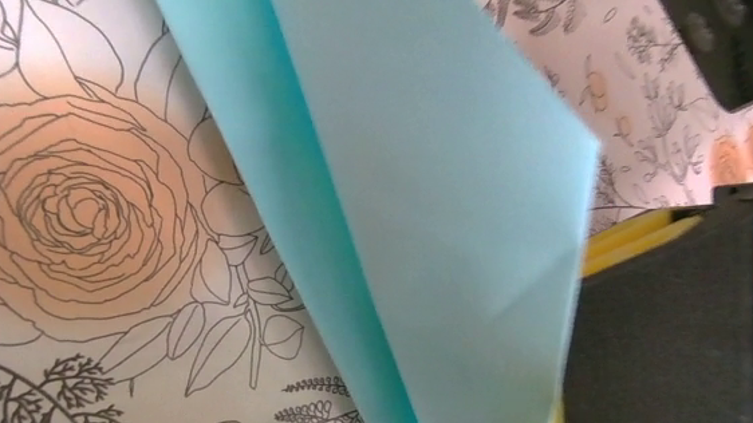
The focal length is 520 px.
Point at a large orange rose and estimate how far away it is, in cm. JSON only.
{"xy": [90, 236], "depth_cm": 8.8}
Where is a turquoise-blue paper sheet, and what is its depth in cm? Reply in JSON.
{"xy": [417, 170], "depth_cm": 8.7}
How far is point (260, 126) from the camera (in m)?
0.094
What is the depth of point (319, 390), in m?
0.113
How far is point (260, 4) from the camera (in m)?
0.091
